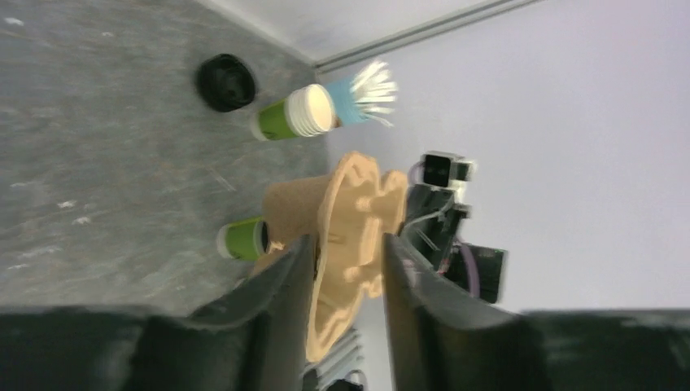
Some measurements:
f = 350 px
Robot, how far are your fingertips from the brown cup carrier at (x=343, y=207)?
=> 25 millimeters
